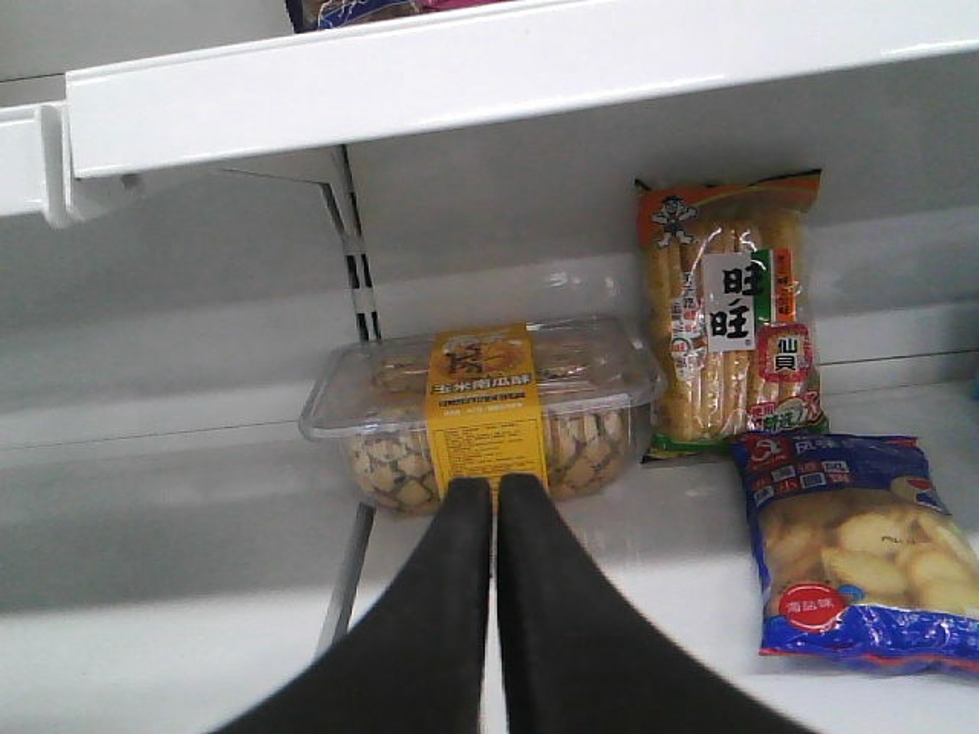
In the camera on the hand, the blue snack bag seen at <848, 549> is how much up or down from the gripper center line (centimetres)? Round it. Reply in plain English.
The blue snack bag seen at <848, 549> is 18 cm down.
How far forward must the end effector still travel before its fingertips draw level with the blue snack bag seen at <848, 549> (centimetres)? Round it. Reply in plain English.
Approx. 23 cm.
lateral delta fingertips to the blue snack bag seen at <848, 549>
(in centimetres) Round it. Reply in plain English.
19 cm right to line up with the blue snack bag seen at <848, 549>.
